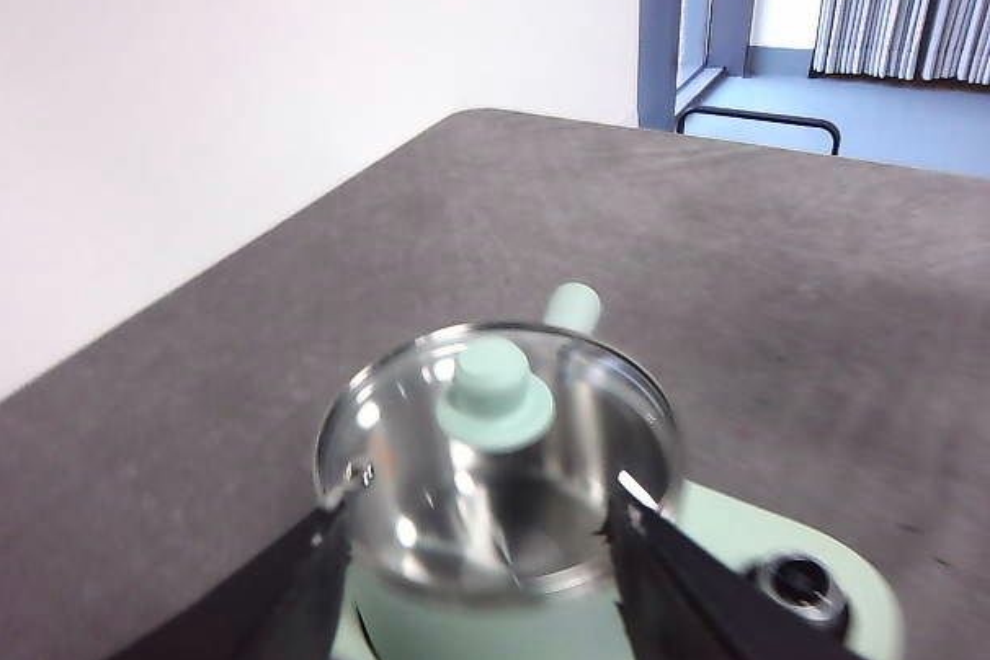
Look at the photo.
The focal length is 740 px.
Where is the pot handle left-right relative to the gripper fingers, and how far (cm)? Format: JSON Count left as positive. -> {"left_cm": -5.5}
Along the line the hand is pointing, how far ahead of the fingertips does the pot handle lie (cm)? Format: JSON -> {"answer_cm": 31.1}
